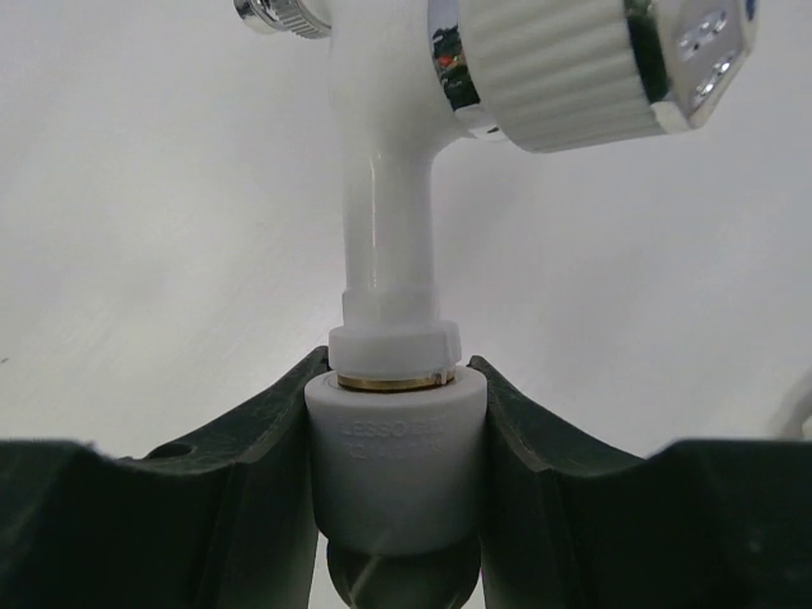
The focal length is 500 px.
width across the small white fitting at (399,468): 34 mm.
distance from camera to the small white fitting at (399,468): 91 mm.
